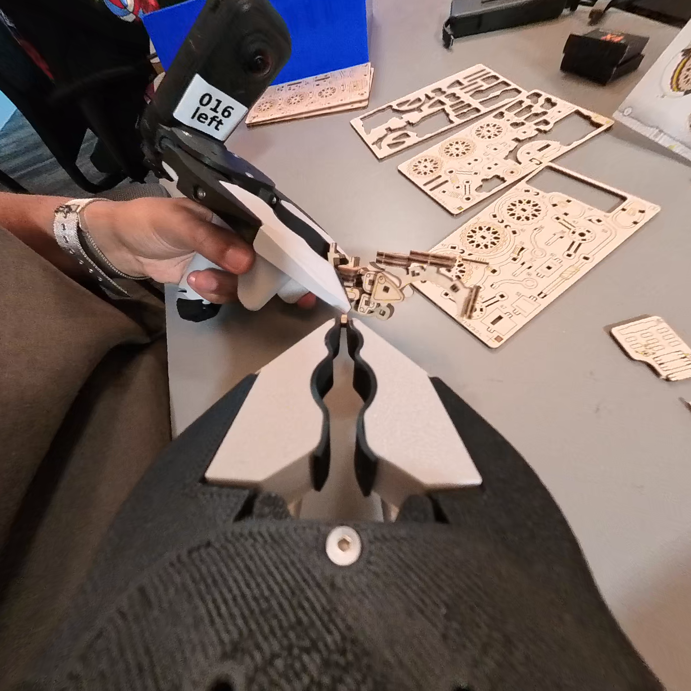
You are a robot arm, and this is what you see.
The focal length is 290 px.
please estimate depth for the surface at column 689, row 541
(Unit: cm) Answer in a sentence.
The camera is separated from the surface at column 689, row 541 by 13.1 cm.
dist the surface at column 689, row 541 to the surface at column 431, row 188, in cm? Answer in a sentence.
The segment joining the surface at column 689, row 541 and the surface at column 431, row 188 has a length of 27.9 cm.
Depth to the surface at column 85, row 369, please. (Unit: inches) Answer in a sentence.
In camera coordinates, the surface at column 85, row 369 has a depth of 6.6 in.
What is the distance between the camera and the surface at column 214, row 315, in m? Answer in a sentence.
The z-distance from the camera to the surface at column 214, row 315 is 0.242 m.
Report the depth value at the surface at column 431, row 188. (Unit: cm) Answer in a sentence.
The surface at column 431, row 188 lies at roughly 26.6 cm from the camera.
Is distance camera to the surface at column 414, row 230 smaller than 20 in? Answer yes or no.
yes
